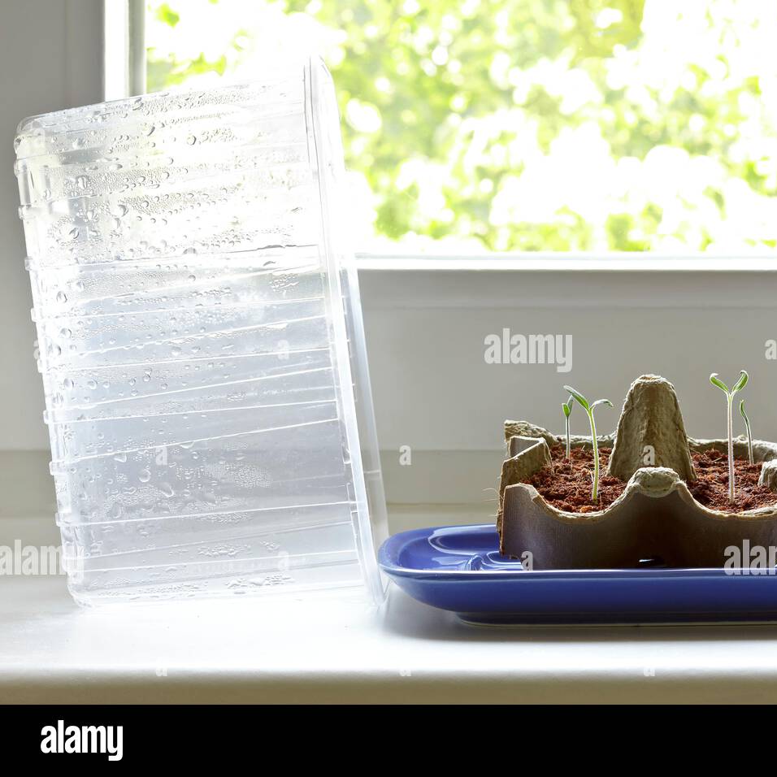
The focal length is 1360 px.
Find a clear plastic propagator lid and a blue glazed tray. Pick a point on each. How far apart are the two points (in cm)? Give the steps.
Clear plastic propagator lid: at (201, 343), depth ≈ 48.1 cm
Blue glazed tray: at (657, 591), depth ≈ 45.7 cm
Offset across the image ≈ 18.0 cm
Depth offset = 48.1 - 45.7 = 2.4 cm
Distance = sqrt(offset across the image^2 + depth offset^2) = sqrt(18.0^2 + 2.4^2) = 18.2 cm
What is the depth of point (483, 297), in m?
0.606
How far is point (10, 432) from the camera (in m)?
0.597
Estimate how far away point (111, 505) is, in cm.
48.8
